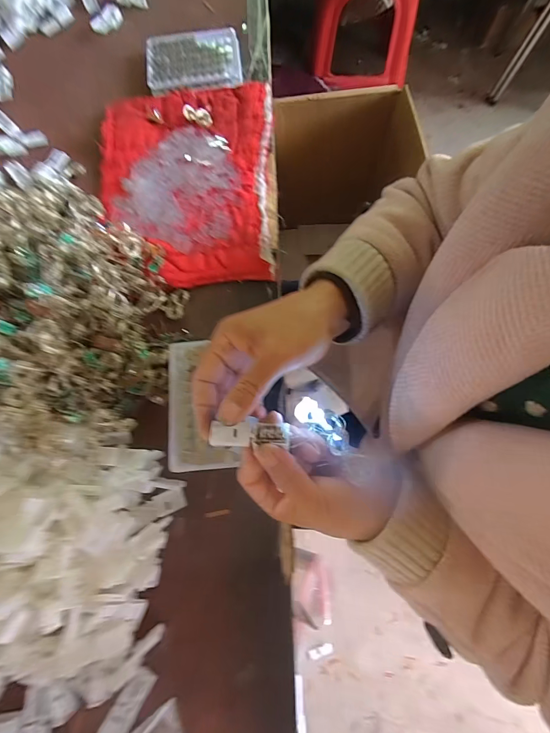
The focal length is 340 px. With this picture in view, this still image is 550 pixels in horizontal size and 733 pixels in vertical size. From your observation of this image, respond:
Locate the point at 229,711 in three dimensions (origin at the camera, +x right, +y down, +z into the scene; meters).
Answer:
(-0.040, 0.299, 0.314)

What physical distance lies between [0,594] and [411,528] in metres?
0.330

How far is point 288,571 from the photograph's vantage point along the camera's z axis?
33.2 centimetres

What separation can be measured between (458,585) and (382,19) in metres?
1.805

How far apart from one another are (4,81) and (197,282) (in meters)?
0.472

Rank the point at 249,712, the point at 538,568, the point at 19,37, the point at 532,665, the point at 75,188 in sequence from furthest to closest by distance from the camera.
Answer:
the point at 19,37 → the point at 75,188 → the point at 249,712 → the point at 532,665 → the point at 538,568

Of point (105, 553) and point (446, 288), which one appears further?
point (105, 553)

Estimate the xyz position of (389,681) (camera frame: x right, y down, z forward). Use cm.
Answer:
(28.7, 79.1, 91.6)

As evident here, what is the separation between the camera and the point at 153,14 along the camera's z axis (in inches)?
19.80

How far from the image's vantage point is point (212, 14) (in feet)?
1.653

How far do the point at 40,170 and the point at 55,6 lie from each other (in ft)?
1.159

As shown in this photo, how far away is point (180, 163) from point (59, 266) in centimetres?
21.2

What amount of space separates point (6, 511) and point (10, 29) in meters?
0.708

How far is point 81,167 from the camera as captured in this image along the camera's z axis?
428mm

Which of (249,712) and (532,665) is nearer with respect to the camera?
(532,665)

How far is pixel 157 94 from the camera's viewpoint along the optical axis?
44.9 cm

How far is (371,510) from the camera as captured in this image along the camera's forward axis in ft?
0.836

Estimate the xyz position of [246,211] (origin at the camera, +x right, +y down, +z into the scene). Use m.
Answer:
(-0.036, -0.197, 0.407)

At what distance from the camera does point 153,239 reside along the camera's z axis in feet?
1.313

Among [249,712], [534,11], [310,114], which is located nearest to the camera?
[249,712]

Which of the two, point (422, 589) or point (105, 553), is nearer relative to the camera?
point (422, 589)

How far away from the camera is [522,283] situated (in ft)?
0.581

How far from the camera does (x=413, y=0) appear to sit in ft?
3.207
